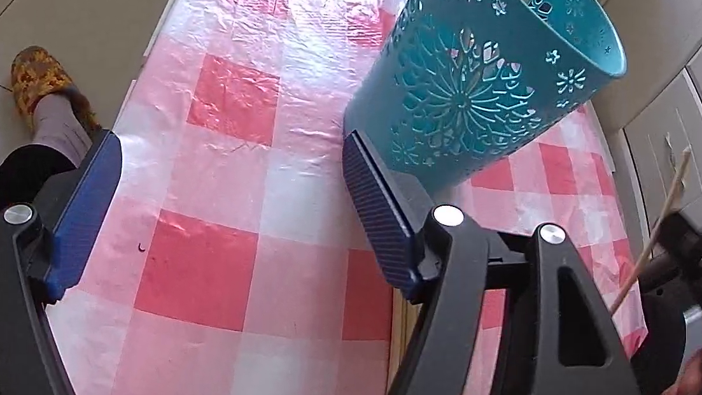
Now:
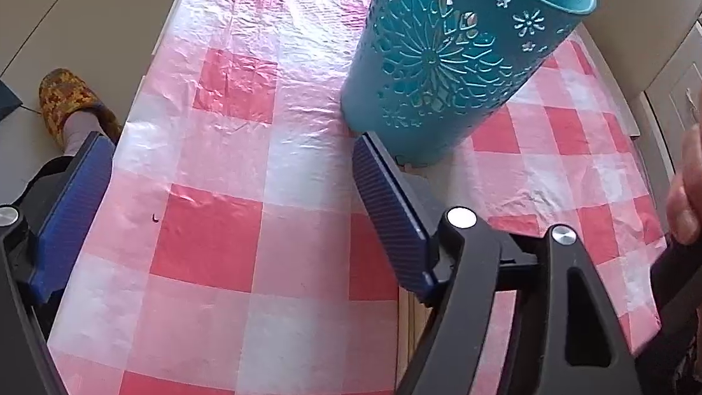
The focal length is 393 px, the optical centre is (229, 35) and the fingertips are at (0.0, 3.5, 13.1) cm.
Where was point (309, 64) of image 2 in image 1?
[312, 81]
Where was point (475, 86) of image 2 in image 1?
[500, 135]
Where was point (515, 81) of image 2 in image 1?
[538, 131]
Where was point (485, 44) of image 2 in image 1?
[522, 96]
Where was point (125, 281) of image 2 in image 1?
[108, 316]
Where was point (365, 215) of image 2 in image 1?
[363, 245]
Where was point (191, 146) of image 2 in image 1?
[183, 167]
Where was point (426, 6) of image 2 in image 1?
[468, 48]
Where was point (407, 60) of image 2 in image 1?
[433, 100]
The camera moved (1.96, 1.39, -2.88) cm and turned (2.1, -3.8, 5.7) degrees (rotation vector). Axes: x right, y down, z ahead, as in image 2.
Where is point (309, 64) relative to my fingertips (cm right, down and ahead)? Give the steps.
In image 1: (312, 81)
Lens distortion: small
Corrected for the turn = (312, 81) rotated by (-2.1, 3.8, -5.7) degrees = (345, 87)
Disparity in x = 345 − 309 = 36 px
Pixels from centre = 345 − 229 = 116 px
Depth = (focal length × move right − pixels from centre × move ahead) ÷ disparity = (393 × 1.96 − 116 × (-2.88)) ÷ 36 = (770.28 − (-334.08)) ÷ 36 = 1104.36 ÷ 36 = 30.7 cm
Right of the camera ≈ 6.4 cm
Down from the camera ≈ 2.3 cm
From the fingertips = (right, down, depth) − fingertips = (6.4, 2.3, 30.7) − (0.0, 3.5, 13.1) = (6.4, -1.2, 17.6) cm
Would the fingertips close on that exact spot? no
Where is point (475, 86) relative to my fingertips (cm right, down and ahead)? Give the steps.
In image 1: (500, 135)
Lens distortion: too large to triangulate
Depth by eye ≈ 17.2 cm
Right of the camera ≈ 12.7 cm
Down from the camera ≈ 2.7 cm
From the fingertips = (right, down, depth) − fingertips = (12.7, 2.7, 17.2) − (0.0, 3.5, 13.1) = (12.7, -0.8, 4.1) cm
Would the fingertips close on that exact spot? no
